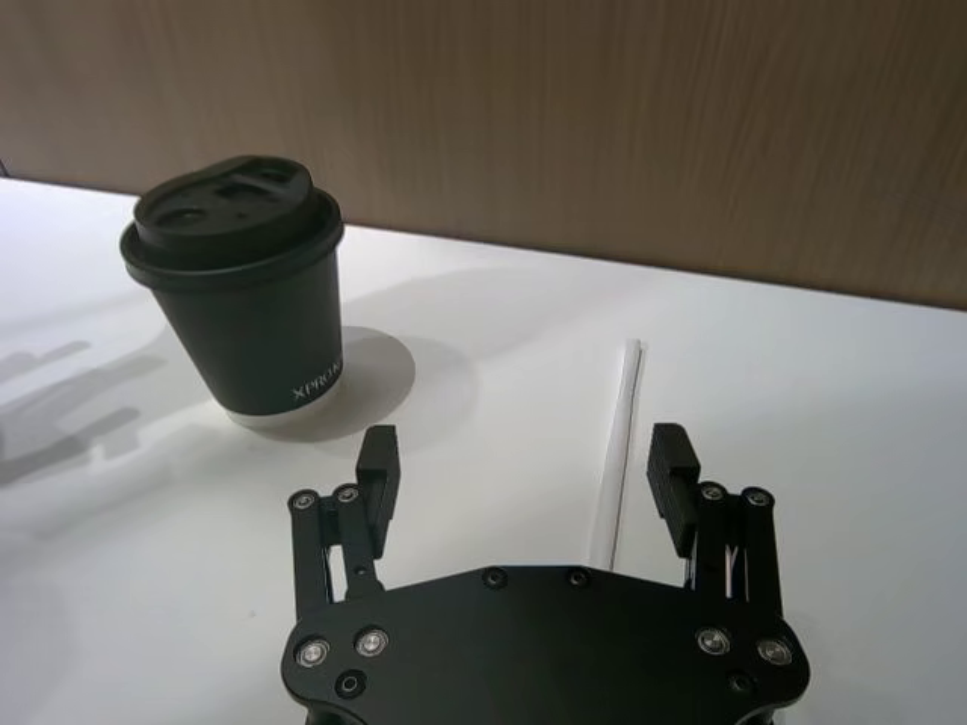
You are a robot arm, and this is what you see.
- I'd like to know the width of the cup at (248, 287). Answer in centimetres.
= 8.3
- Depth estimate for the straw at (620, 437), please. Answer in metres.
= 0.290
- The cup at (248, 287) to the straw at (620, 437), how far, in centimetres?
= 18.1
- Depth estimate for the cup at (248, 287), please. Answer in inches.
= 9.0
